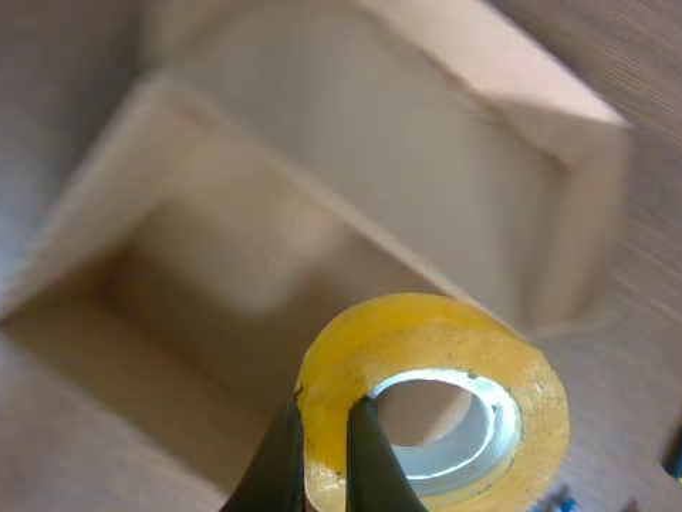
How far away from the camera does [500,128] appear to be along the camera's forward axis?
11.47 inches

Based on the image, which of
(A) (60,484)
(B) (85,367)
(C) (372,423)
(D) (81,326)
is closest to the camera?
(C) (372,423)

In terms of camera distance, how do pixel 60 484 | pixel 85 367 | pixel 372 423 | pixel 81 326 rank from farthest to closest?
pixel 60 484 > pixel 81 326 > pixel 85 367 > pixel 372 423

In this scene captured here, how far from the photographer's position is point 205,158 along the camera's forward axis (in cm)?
28.6

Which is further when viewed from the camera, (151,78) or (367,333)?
(151,78)

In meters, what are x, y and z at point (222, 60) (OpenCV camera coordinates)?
(-0.073, -0.120, 0.280)

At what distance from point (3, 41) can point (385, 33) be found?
234mm

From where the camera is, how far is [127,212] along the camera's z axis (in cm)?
25.3

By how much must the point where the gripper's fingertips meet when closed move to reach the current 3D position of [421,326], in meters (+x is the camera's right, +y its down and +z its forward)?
(0.018, -0.021, -0.006)

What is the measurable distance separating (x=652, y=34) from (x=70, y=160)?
37.2cm

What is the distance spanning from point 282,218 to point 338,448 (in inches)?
8.45

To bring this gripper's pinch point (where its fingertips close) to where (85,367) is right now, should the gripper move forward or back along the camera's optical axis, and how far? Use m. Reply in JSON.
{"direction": "forward", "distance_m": 0.147}

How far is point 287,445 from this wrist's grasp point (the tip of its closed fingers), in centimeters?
2.5

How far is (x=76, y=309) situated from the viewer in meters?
0.27

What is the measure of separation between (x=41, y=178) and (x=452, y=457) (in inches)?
11.56

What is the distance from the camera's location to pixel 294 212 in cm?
29.1

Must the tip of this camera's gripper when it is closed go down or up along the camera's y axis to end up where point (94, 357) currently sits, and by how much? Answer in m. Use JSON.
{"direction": "down", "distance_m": 0.023}

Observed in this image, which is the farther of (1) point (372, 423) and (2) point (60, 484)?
(2) point (60, 484)

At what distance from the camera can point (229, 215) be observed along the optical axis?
28.9 cm

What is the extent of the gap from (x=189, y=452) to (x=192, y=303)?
0.301 ft

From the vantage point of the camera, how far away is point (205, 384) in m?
0.29

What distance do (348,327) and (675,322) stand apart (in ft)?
1.01

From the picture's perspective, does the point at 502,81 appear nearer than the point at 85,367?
No

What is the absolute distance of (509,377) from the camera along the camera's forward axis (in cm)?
9.1

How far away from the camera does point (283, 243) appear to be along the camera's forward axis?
29.3cm

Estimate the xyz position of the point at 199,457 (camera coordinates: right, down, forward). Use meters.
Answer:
(-0.075, 0.107, 0.242)

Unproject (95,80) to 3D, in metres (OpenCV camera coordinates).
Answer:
(-0.151, -0.108, 0.278)
